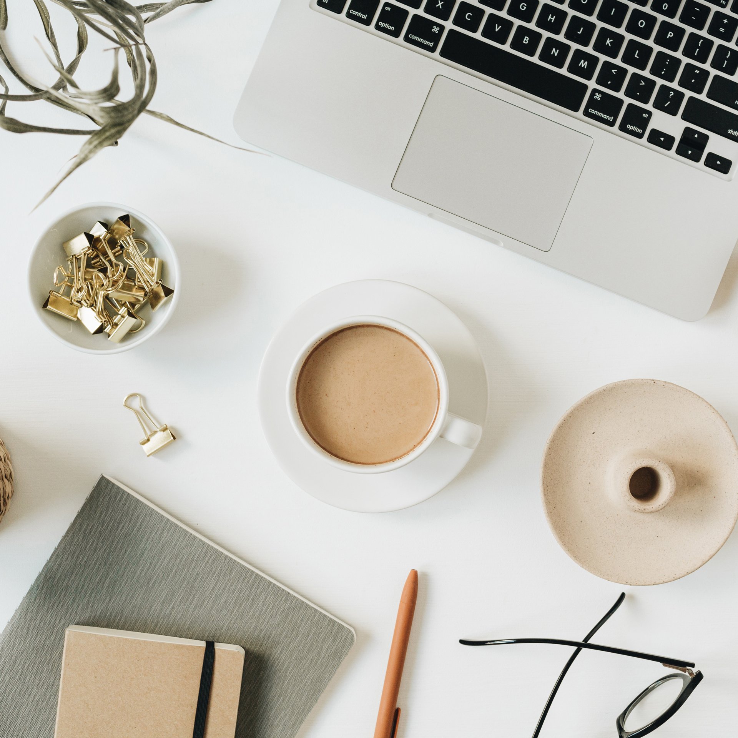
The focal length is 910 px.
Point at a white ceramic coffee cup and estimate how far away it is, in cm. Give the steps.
Pixel: (442, 414)
Edge pixels: (291, 368), (481, 434)
Span in the image = √((481 - 291)² + (434 - 368)²) = 201 px
Physical span ≈ 11.8 cm
Distance from the camera = focal length × physical span / span in the image = 910 × 11.8 / 201 = 53.4 cm
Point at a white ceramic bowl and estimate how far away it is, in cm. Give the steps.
Pixel: (57, 257)
Edge pixels: (31, 258), (178, 296)
Span in the image = √((178 - 31)² + (296 - 258)²) = 152 px
Physical span ≈ 9.4 cm
Distance from the camera = focal length × physical span / span in the image = 910 × 9.4 / 152 = 56.3 cm
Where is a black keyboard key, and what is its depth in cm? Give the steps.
Pixel: (513, 69)
Edge pixels: (443, 41), (582, 99)
Span in the image = √((582 - 443)² + (99 - 41)²) = 151 px
Physical span ≈ 9.1 cm
Distance from the camera = focal length × physical span / span in the image = 910 × 9.1 / 151 = 54.8 cm
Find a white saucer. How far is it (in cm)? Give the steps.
Pixel: (459, 404)
Edge pixels: (337, 506), (408, 286)
Span in the image = √((408 - 337)² + (506 - 286)²) = 231 px
Physical span ≈ 14.5 cm
Distance from the camera = focal length × physical span / span in the image = 910 × 14.5 / 231 = 57.1 cm
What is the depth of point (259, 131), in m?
0.556
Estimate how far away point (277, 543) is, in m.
0.595
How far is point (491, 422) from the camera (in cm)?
59.4
